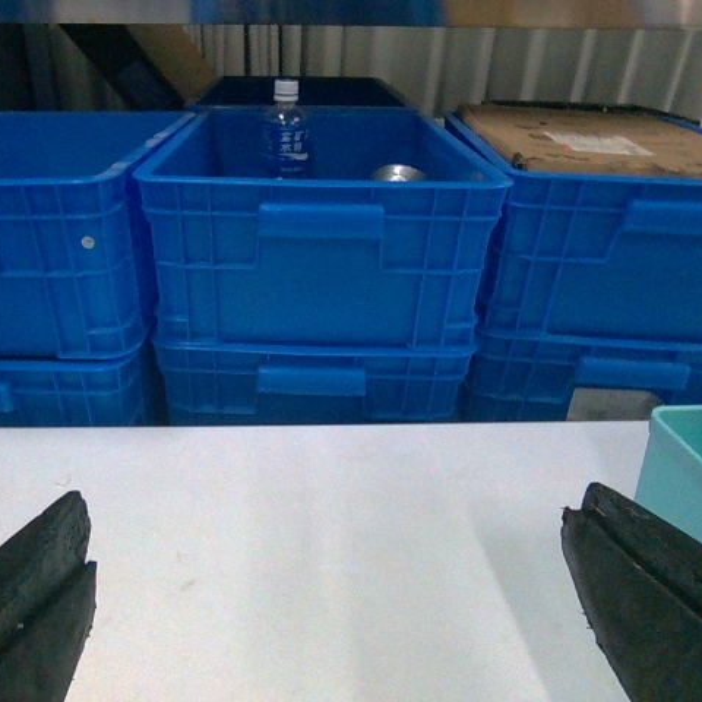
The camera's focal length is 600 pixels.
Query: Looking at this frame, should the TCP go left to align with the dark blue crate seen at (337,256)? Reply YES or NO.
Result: NO
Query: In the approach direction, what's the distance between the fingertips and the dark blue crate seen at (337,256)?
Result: around 41.5 centimetres
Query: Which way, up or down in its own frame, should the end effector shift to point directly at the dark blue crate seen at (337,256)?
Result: down
